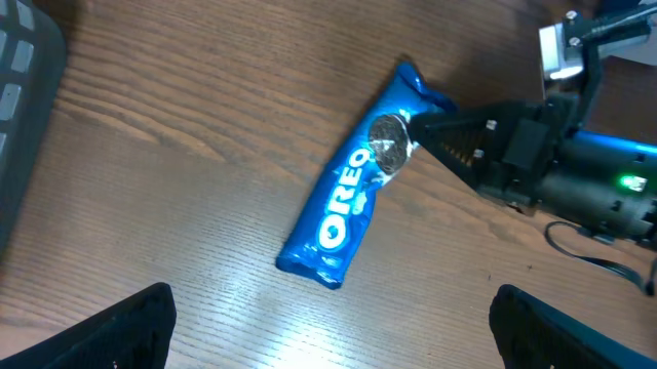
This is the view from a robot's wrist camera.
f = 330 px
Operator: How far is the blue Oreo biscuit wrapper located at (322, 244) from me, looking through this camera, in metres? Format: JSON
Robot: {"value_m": 0.274}
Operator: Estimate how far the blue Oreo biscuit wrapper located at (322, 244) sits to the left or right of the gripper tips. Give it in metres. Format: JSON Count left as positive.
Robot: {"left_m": 0.007}
